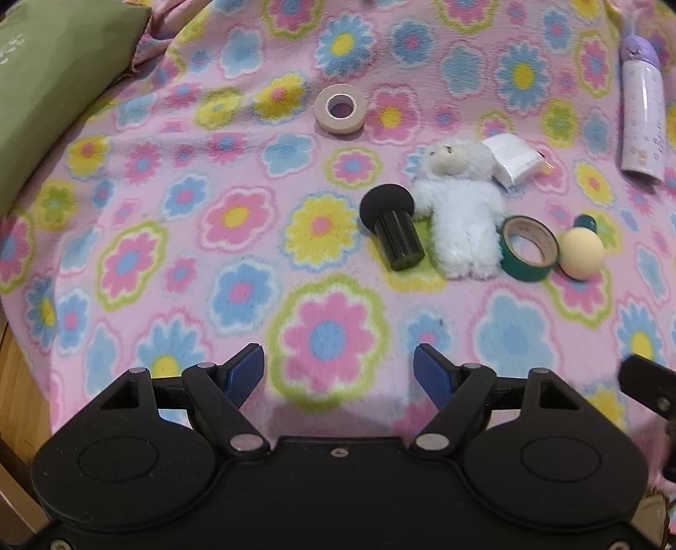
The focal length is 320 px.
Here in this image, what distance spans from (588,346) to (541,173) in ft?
0.579

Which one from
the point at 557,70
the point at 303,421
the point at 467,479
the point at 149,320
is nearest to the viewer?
the point at 467,479

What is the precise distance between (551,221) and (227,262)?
10.14 inches

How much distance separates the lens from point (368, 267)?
0.670ft

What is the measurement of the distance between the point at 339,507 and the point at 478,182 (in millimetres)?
219

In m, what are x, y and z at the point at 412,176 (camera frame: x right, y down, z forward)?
(0.060, -0.084, 0.254)

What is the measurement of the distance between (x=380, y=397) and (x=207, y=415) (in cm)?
10.7

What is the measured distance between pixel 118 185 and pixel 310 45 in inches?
9.59

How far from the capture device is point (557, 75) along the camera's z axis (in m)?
0.225

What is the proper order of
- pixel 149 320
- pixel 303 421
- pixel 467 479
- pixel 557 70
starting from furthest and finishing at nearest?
1. pixel 557 70
2. pixel 149 320
3. pixel 303 421
4. pixel 467 479

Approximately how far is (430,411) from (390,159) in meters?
0.211

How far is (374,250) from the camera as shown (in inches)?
8.35

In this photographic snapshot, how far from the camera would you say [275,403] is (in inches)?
6.27

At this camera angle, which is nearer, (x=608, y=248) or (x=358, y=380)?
(x=358, y=380)

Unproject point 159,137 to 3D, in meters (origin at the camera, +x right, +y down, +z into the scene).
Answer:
(-0.181, -0.137, 0.253)

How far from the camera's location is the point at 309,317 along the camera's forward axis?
185 millimetres

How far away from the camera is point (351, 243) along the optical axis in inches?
8.48

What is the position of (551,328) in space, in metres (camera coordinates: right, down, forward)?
(0.135, 0.033, 0.167)

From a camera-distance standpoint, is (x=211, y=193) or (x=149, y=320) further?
(x=211, y=193)

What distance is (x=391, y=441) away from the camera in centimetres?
6.1

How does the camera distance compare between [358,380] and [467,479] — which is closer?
[467,479]

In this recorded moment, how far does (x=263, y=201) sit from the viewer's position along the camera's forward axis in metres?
0.242

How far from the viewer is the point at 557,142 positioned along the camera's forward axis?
0.263m
